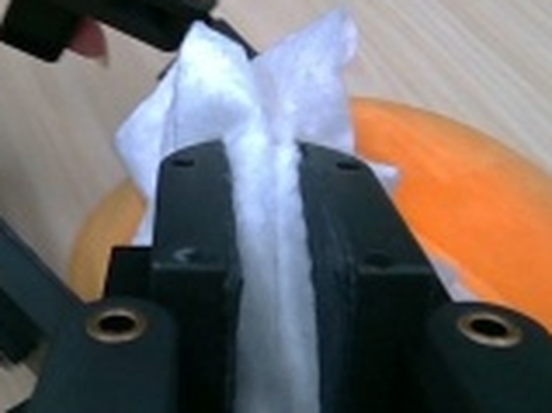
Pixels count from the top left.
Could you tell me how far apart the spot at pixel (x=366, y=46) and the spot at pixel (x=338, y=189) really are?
approx. 242 mm
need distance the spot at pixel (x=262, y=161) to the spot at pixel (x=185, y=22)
approx. 83 mm
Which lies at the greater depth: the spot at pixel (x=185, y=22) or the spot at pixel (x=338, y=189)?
the spot at pixel (x=185, y=22)
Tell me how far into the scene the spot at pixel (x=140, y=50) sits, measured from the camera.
approx. 303 mm
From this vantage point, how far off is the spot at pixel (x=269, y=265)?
approx. 88 mm
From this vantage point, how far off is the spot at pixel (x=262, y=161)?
approx. 92 mm
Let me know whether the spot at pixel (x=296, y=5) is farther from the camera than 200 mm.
yes
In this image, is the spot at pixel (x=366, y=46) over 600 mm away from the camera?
no
